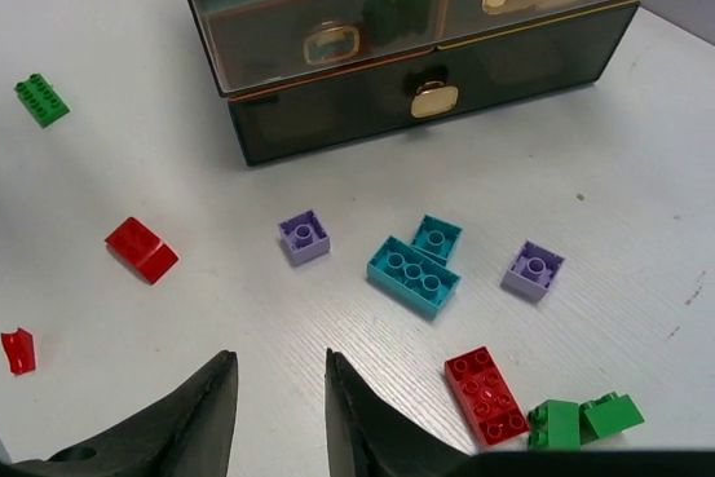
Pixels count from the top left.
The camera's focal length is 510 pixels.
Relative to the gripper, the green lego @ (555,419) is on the right.
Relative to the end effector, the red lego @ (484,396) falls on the right.
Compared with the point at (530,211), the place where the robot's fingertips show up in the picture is lower.
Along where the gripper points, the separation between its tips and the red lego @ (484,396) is 8.9cm.
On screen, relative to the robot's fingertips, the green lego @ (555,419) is lower.
